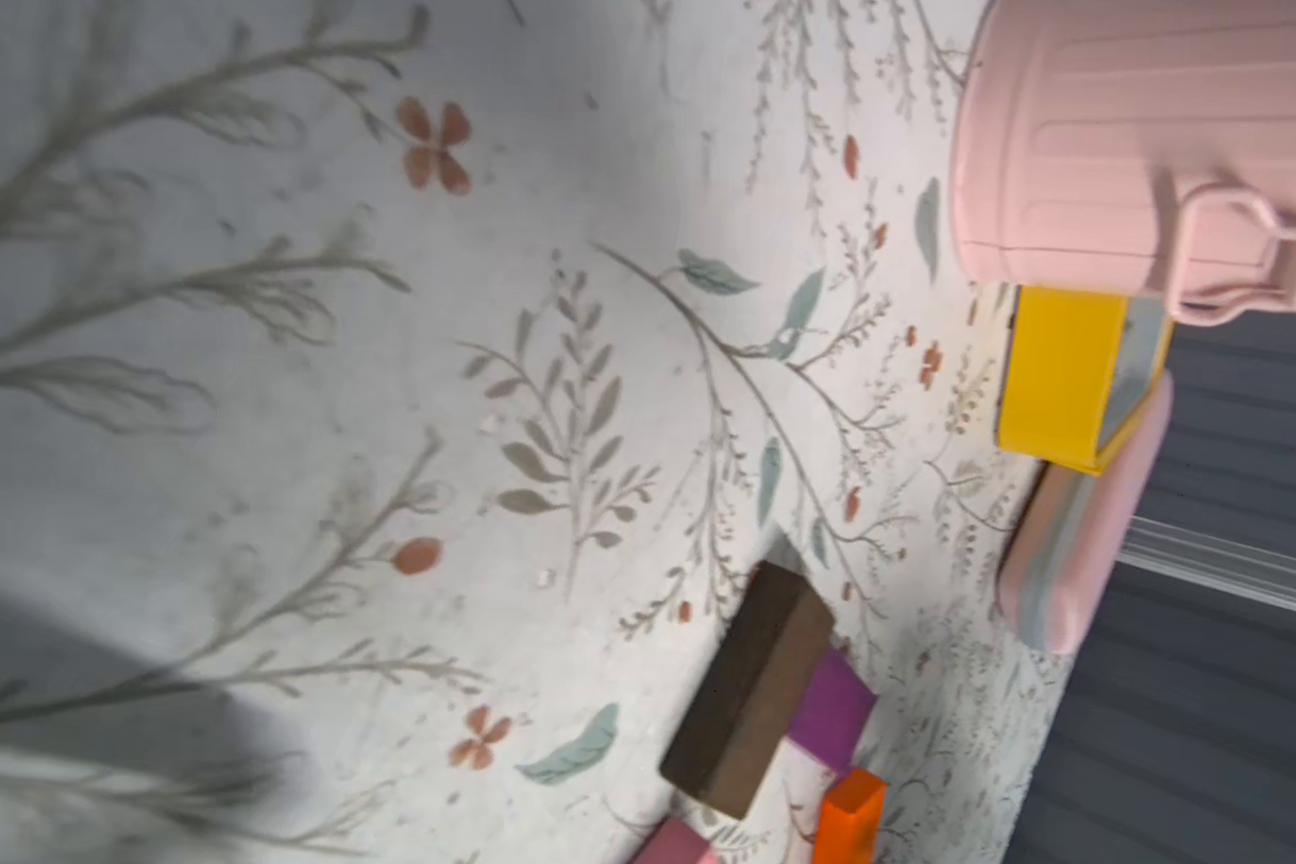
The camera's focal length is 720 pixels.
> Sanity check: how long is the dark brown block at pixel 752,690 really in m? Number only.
0.058
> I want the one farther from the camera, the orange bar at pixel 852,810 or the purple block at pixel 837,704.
orange bar
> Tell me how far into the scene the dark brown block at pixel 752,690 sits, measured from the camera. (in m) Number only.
0.181
